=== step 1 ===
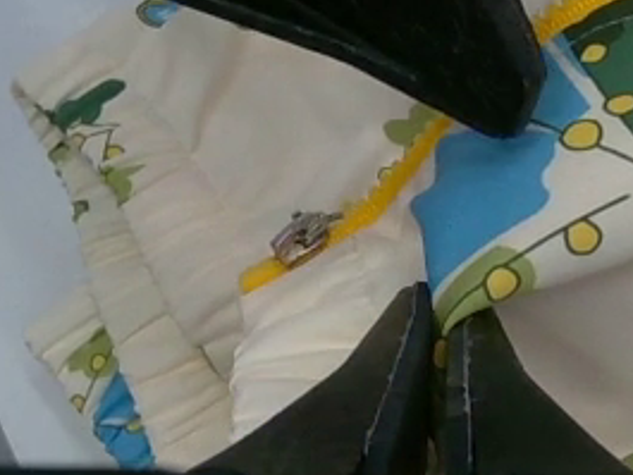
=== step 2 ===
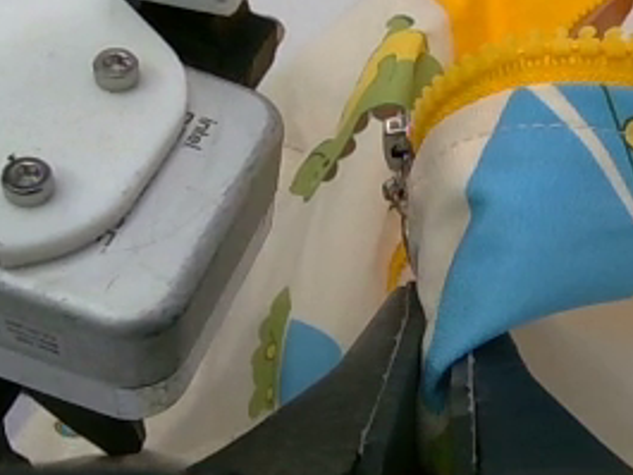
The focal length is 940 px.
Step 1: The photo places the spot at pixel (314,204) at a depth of 9 inches.
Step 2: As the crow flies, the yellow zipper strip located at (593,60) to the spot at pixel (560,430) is 2 inches.
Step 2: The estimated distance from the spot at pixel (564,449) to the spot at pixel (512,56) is 2 inches.
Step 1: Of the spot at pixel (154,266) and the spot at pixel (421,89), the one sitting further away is the spot at pixel (154,266).
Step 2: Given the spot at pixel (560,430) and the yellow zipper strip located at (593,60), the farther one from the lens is the yellow zipper strip located at (593,60).
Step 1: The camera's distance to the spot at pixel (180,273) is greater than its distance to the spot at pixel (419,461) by 6 inches.
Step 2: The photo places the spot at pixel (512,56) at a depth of 5 inches.
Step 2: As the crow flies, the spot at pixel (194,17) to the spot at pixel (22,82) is 1 inch.
